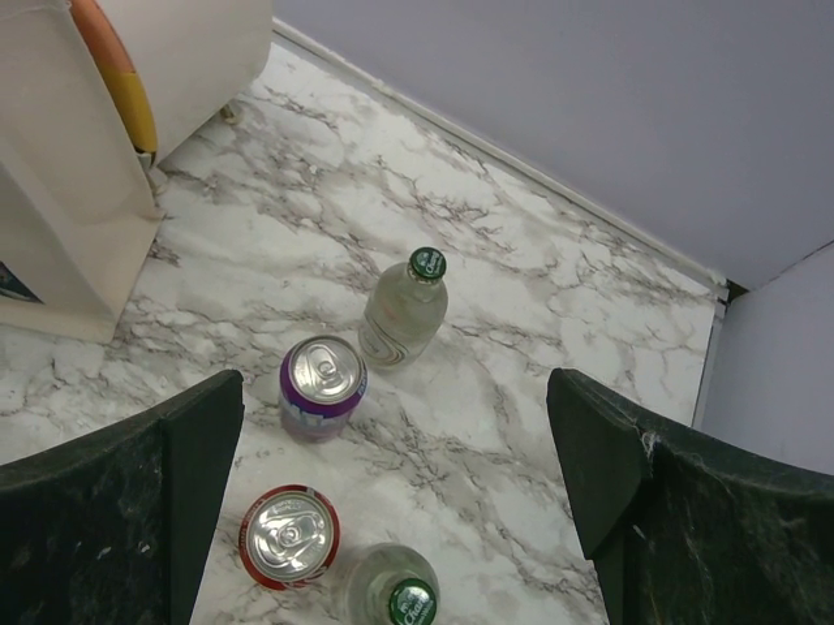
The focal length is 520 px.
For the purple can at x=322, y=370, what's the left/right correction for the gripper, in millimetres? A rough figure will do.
Left 62 mm
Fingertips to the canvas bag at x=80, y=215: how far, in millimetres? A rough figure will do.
~353 mm
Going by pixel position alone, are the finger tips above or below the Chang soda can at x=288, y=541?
Above
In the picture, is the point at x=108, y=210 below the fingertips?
Nope
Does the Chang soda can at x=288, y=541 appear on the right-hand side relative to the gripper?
Nope
